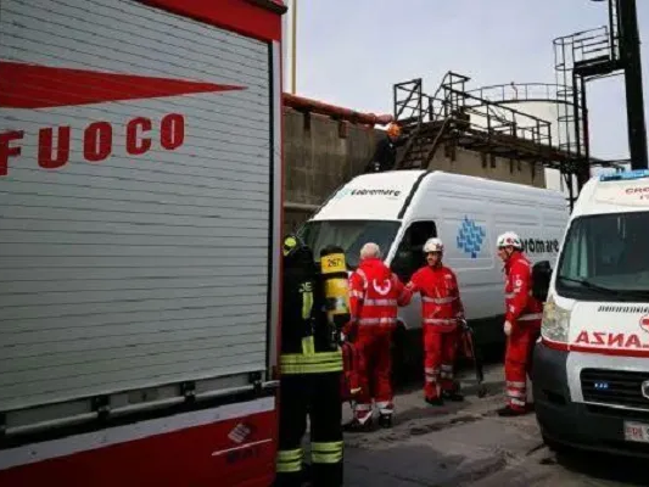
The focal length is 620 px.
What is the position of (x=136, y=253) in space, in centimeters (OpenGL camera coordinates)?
(-86, -5, -282)

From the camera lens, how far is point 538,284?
5.67 meters

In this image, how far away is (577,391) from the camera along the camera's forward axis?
14.9 ft

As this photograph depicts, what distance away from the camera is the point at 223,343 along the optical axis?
3196mm

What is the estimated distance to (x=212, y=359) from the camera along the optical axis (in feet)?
10.3

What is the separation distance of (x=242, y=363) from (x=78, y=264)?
1.08 meters

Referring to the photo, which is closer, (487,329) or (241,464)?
(241,464)

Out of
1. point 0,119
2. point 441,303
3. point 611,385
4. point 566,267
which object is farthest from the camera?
point 441,303

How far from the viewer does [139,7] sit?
290 cm

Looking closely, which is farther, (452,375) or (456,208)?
(456,208)

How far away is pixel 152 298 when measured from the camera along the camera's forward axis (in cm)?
287

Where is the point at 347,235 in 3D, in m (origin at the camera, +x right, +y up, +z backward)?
(0.31, 0.11, -8.24)

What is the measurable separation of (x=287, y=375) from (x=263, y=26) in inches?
86.2

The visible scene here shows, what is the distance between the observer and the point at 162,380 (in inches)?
114

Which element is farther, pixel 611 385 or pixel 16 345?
pixel 611 385

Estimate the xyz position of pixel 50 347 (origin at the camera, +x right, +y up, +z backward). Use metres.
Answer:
(-1.11, -0.42, -2.49)

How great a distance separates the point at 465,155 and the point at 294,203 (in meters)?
7.06

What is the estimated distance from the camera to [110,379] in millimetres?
2698

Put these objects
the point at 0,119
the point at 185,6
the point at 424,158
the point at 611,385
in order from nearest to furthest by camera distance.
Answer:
the point at 0,119, the point at 185,6, the point at 611,385, the point at 424,158

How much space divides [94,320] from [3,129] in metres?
0.86

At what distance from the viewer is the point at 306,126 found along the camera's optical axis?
13.0 meters

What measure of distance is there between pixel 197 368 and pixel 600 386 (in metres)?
2.97

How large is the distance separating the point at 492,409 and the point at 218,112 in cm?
521
